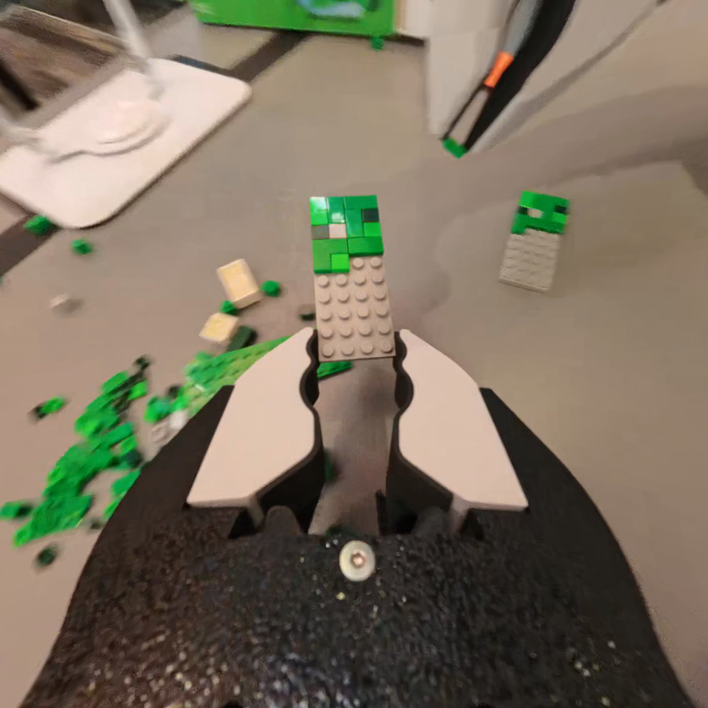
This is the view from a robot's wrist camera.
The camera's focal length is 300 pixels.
**Can you measure pixel (403,83) to pixel (323,372)?
(A) 12.3 inches
(B) 2.8 inches
(C) 26.0 inches
(D) 5.8 inches**
(A)

**Give the depth of pixel (591,434) relative to the camera.
(A) 1.4 inches
(B) 2.9 inches
(C) 6.3 inches**
(C)

**I'd like to know which is nearer the camera: pixel (163,43) or pixel (323,372).
(A) pixel (163,43)
(B) pixel (323,372)**
(B)

**Does pixel (403,83) lie beyond 5 inches of the camera?
(A) No
(B) Yes**
(B)

**Does pixel (44,560) or pixel (496,49) sit farther from the camera?
(A) pixel (496,49)
(B) pixel (44,560)**
(B)

